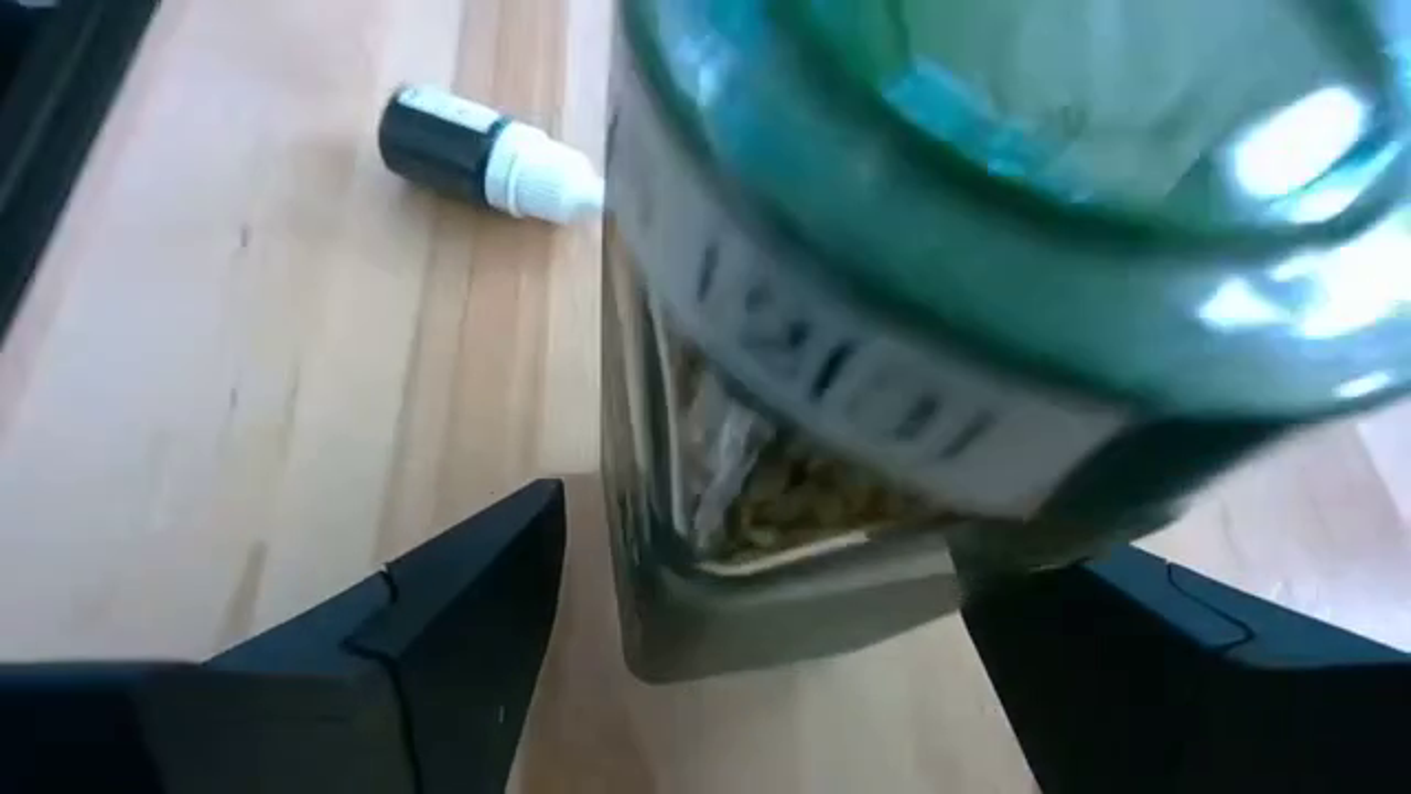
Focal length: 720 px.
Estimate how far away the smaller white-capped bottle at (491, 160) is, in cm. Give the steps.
True span: about 1.8 cm
Endpoints: (478, 201), (506, 117)
Span in pixels = sqrt((506 - 478)^2 + (201 - 117)^2) = 89 px
Distance = focal length * true span / span in pixels = 720 * 1.8 / 89 = 14.6 cm
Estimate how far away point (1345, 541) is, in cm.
14.4
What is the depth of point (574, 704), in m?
0.11
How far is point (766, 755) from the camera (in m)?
0.11
